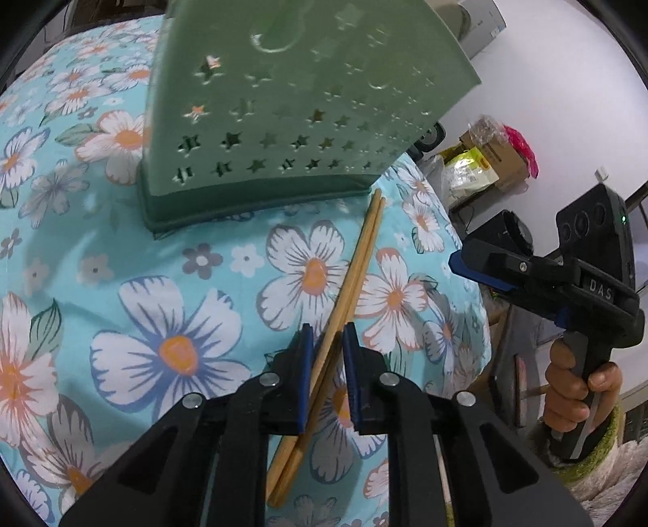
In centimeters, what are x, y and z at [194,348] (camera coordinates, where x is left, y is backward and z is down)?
(5.2, -8.7, 3.0)

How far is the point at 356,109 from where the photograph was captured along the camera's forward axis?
103 millimetres

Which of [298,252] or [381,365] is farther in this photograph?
[298,252]

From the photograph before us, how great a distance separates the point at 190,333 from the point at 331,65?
0.119 m

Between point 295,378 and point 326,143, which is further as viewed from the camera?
point 326,143

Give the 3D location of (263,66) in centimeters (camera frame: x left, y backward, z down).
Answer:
(2.0, -5.9, -6.8)

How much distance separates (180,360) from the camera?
0.081 meters

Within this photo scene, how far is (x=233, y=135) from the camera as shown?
0.083 meters

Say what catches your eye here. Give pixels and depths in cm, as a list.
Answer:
- chopsticks (351, 284): 14.3 cm

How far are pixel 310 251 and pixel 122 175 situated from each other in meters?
0.120

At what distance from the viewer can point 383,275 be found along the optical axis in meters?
0.167

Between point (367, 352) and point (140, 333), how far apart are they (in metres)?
0.092

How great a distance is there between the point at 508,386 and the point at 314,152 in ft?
1.673

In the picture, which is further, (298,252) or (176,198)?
(298,252)

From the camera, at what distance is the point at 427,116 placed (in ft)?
0.438

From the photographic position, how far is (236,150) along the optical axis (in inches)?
3.65

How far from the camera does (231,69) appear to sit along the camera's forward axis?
54 mm

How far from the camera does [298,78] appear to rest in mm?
72
